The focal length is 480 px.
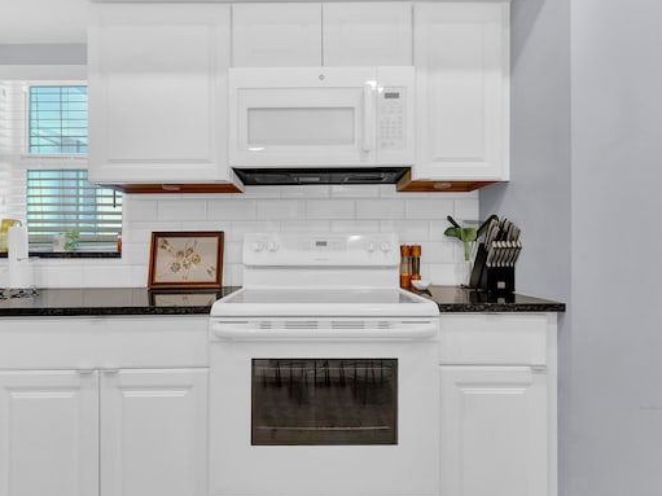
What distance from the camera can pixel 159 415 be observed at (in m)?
1.68

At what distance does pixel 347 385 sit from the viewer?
167 centimetres

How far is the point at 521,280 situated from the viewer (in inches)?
78.2

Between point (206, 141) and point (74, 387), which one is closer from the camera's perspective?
point (74, 387)

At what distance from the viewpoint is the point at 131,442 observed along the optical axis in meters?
1.67

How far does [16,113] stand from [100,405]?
1.62m

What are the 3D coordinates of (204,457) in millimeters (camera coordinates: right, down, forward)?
(-450, 743, 1687)

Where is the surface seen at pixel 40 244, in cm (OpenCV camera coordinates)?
(-147, -2, 239)

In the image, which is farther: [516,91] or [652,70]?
[516,91]

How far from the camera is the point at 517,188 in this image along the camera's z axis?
1987 millimetres

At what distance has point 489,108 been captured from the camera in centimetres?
203

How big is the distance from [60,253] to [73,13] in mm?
1102

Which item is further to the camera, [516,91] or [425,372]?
[516,91]

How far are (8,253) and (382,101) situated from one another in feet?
5.98

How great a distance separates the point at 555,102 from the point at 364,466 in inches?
56.0

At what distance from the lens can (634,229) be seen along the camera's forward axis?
159 cm

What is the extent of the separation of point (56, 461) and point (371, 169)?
1.64 m

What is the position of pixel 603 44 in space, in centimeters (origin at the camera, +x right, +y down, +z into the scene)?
(88, -66, 159)

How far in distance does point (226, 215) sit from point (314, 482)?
127cm

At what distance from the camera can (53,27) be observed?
86.2 inches

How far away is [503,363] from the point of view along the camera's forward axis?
1.73m
